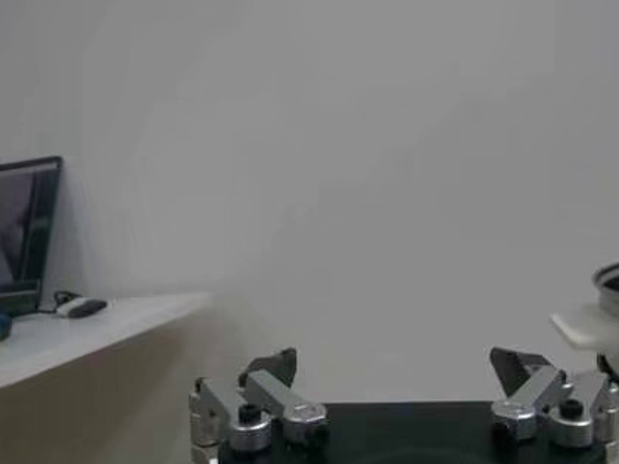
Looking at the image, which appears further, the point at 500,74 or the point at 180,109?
the point at 180,109

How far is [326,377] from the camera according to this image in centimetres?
69.6

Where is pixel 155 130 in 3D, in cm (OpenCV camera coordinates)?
(-22.4, -14.9, 75.0)

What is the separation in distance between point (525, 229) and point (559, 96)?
0.17m

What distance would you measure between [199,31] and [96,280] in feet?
1.34

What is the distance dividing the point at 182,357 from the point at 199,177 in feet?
0.90

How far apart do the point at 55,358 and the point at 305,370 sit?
34.7 cm

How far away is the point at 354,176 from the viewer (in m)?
0.67

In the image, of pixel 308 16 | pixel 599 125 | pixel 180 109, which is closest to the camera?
pixel 599 125

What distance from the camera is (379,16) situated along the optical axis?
645 mm

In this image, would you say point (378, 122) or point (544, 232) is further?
point (378, 122)

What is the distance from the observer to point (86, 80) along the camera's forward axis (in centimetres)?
78.0

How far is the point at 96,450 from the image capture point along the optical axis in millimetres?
826

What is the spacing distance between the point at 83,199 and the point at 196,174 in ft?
0.64

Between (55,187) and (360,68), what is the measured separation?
1.615 ft

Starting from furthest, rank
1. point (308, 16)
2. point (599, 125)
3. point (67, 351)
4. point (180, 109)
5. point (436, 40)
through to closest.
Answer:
point (180, 109) → point (308, 16) → point (436, 40) → point (599, 125) → point (67, 351)

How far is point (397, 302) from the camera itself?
2.157 feet

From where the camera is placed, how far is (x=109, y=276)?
2.583 ft

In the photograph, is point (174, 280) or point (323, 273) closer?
point (323, 273)

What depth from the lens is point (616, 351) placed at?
304 millimetres

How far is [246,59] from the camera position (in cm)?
70.3

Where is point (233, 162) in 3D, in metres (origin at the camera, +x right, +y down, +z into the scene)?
(-0.106, -0.099, 0.717)

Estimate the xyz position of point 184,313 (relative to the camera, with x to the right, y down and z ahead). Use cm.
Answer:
(-15.4, 10.2, 62.9)
